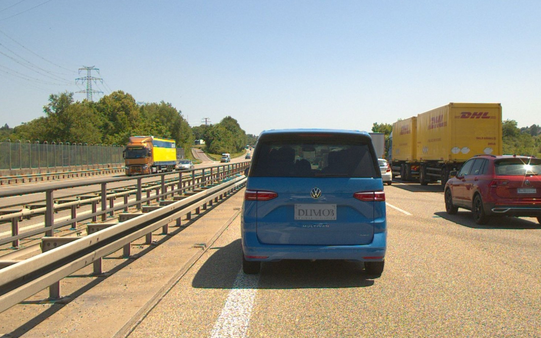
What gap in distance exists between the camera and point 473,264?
855 cm

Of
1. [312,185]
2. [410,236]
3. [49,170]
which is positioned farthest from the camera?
[49,170]

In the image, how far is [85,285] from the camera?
6843 mm

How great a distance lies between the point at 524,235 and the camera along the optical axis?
38.7 ft

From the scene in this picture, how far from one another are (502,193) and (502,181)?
0.89ft

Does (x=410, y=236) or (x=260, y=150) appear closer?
(x=260, y=150)

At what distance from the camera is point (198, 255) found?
30.1 ft

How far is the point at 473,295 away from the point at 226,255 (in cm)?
415

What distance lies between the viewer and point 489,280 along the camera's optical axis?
7342 millimetres

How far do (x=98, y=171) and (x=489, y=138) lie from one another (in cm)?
5423

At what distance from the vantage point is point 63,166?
64.7 meters

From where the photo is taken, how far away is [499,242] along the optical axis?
426 inches

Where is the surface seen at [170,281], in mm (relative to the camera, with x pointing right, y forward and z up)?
(-1178, 7141, -1267)

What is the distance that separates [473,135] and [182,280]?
76.5 ft

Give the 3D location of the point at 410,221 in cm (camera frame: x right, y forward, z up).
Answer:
(347, 1454, -124)

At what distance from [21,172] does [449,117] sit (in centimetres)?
4080

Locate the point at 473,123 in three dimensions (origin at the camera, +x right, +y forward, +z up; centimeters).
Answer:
(971, 2781, 205)

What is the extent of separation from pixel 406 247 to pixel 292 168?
391cm

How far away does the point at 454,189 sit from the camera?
1630 centimetres

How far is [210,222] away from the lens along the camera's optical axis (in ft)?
44.3

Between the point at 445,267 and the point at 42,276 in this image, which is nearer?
the point at 42,276

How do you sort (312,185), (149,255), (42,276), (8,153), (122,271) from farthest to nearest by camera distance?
(8,153) > (149,255) > (122,271) > (312,185) > (42,276)

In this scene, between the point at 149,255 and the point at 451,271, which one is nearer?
the point at 451,271
